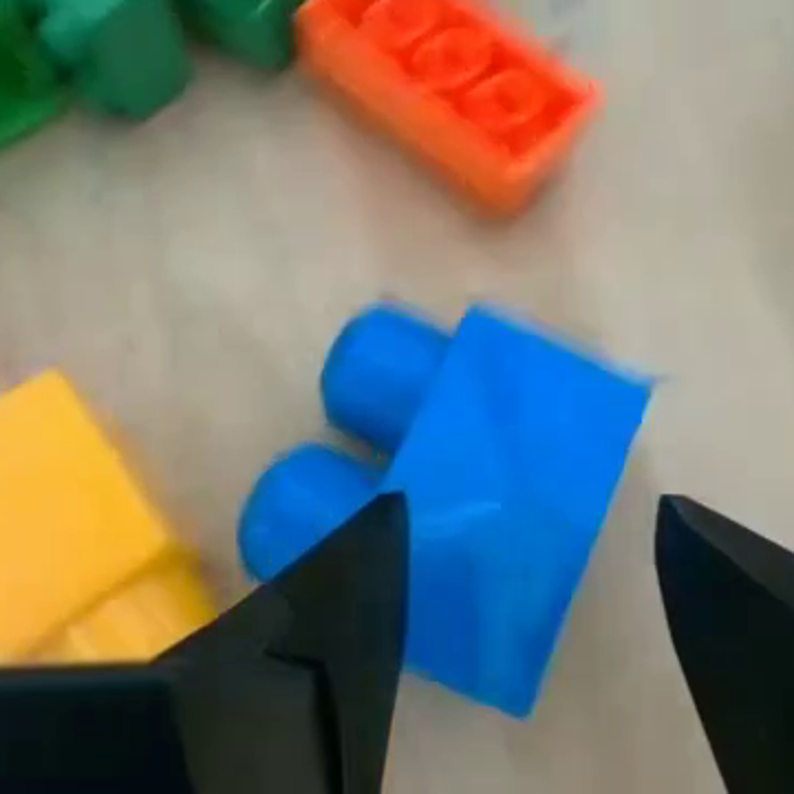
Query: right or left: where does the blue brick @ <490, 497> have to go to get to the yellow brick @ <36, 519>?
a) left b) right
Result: a)
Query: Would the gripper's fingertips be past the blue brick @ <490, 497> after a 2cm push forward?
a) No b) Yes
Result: b)
